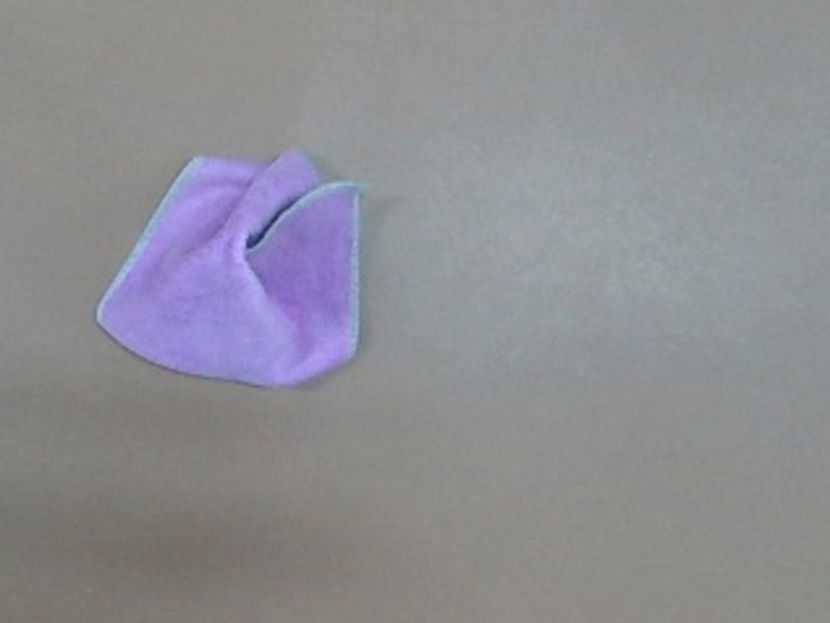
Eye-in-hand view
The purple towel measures 138mm across.
